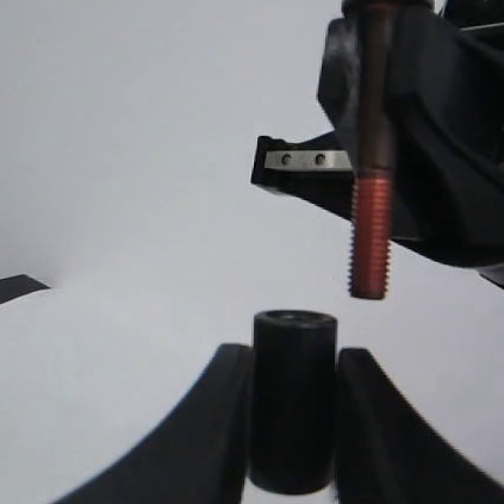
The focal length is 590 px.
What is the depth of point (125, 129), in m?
0.784
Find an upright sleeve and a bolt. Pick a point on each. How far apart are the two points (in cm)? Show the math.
Upright sleeve: pixel (292, 402), depth ≈ 11.1 cm
Bolt: pixel (375, 150), depth ≈ 12.9 cm
Gap across the image ≈ 5.3 cm
Depth gap = 12.9 − 11.1 = 1.8 cm
Straight-line distance = √(gap across the image² + depth gap²) = √(5.3² + 1.8²) = 5.6 cm
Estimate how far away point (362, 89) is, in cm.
12.9
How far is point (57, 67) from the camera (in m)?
0.797
